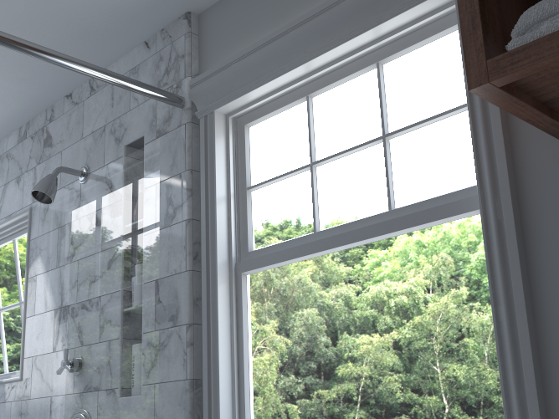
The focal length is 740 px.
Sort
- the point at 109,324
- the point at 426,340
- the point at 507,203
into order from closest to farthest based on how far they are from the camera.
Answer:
the point at 507,203 → the point at 109,324 → the point at 426,340

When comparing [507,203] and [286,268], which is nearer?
[507,203]

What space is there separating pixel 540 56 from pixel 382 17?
745 mm

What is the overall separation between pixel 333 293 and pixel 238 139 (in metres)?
12.5

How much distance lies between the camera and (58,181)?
20.2 feet

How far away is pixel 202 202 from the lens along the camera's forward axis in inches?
89.1

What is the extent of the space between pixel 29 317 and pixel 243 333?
3762 mm

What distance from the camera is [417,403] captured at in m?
13.4

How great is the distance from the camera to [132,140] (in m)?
6.42

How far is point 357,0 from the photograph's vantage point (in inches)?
75.7

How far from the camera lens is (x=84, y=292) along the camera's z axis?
18.1ft

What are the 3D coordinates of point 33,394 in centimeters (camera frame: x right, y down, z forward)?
(-170, 128, 501)

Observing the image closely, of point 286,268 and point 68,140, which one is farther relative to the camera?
point 286,268

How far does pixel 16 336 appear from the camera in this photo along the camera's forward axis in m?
5.60

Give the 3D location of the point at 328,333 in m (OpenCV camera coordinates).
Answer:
(0.94, 2.39, 14.34)

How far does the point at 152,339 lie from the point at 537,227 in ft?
13.7

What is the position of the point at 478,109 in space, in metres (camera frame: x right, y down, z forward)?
(0.43, -0.22, 1.64)

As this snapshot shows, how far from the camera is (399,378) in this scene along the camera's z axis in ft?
44.8

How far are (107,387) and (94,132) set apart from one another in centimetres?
239

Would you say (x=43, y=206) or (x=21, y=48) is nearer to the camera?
(x=21, y=48)

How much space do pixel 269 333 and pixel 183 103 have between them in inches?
490

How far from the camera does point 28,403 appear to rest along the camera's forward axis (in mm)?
4973

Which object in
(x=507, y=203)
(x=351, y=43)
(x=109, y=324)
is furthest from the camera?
(x=109, y=324)
